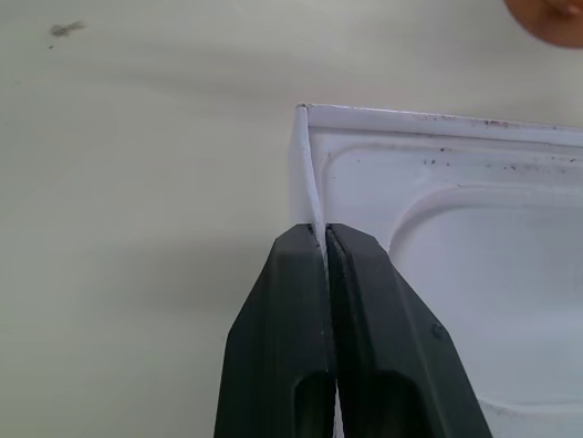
Query: Pixel [523, 430] is how far from the camera? (in meters) Just the number.
Result: 0.094
Query: What's the distance to pixel [314, 283] from the camera position? (in meters) Just the number.
Result: 0.071
Query: Tell me the distance from the camera to pixel [552, 3]. (in meters) Just the number.
Result: 0.072
Query: In this picture, how far from the camera is pixel [425, 142]? (in meters) Just the number.
Result: 0.121
Query: Camera-to-pixel [449, 145] range? (in meters) Just the number.
Result: 0.123
Query: In the actual world, pixel [343, 167] is how far from pixel [449, 145]? (in meters) Just the number.
Result: 0.033
Query: how far away is pixel [314, 283] from pixel [425, 142]
(in meters) Just the number.
Result: 0.068
Query: In three-dimensional space, how far apart are pixel [523, 430] and pixel [552, 3]? (in meters) Just the number.
Result: 0.084
